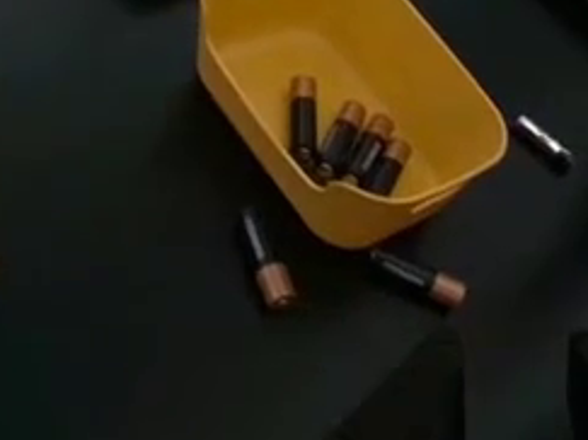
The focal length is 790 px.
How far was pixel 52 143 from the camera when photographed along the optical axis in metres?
0.38

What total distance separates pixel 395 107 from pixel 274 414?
0.18 meters

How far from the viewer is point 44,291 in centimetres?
33.6

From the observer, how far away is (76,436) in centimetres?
30.8

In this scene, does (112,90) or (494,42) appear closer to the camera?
(112,90)

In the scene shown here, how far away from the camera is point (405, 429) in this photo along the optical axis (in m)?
0.07

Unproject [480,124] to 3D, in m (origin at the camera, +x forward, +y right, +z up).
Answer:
(0.386, 0.094, 0.048)

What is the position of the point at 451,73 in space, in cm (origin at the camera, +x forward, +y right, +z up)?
(39.5, 8.1, 7.5)

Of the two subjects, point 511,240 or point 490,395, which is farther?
point 511,240

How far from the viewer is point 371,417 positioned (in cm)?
7.8

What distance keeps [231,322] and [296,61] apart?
15.8 cm

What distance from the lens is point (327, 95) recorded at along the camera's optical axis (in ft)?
1.41

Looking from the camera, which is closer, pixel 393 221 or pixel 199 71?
pixel 393 221

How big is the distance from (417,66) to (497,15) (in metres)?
0.15

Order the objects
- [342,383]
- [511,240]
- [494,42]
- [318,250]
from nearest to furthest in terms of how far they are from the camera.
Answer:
[342,383] → [318,250] → [511,240] → [494,42]

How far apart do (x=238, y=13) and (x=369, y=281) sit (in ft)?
0.50

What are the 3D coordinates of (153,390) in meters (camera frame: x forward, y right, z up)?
(0.325, -0.054, -0.068)

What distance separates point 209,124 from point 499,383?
192 mm

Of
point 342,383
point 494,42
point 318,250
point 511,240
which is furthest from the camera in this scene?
point 494,42

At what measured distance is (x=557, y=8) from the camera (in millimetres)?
555

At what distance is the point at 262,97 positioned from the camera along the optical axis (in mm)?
414

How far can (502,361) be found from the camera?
37.5 cm

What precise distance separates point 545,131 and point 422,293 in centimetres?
16.4
